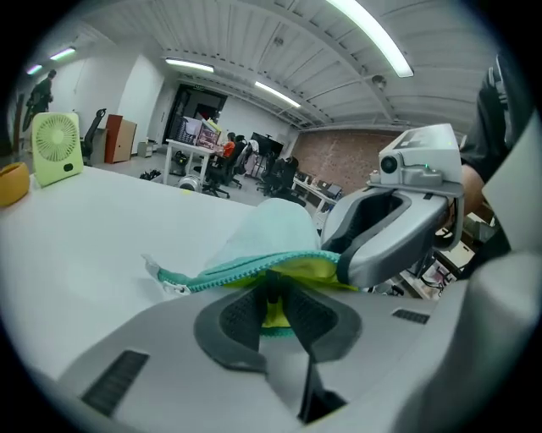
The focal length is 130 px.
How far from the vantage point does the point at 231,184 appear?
309.6 centimetres

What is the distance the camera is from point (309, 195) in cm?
359.6

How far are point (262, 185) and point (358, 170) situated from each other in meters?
2.820

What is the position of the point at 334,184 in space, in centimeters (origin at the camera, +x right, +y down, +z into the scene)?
(131.6, -64.4, 242.6)

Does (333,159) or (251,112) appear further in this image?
(251,112)

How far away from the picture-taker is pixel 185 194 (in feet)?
0.861

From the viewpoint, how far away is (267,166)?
3.355 meters

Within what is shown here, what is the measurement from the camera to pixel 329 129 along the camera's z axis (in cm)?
311.0

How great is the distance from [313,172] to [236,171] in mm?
2098

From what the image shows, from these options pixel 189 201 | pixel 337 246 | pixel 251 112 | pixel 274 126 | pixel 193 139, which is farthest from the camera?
pixel 274 126

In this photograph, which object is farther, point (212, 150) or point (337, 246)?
point (212, 150)

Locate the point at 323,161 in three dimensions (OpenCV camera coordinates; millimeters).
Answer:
(1416, -1449, 3120)

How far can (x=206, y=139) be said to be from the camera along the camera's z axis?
4.686 ft

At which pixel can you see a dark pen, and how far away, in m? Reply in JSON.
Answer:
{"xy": [272, 286], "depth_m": 0.097}

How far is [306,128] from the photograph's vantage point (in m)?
3.991

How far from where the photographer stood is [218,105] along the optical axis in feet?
10.834

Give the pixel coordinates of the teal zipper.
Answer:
(246, 269)

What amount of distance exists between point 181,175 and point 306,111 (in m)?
3.800

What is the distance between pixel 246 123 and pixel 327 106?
267.3 centimetres
